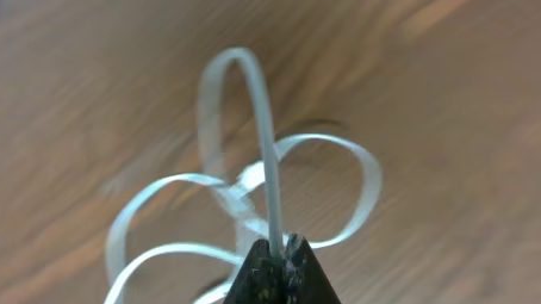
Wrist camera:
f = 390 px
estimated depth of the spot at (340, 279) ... 27.8cm
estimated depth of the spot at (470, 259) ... 27.2cm
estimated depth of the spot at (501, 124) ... 28.9cm
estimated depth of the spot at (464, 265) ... 27.2cm
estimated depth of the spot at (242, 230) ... 29.3cm
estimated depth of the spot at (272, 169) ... 29.5cm
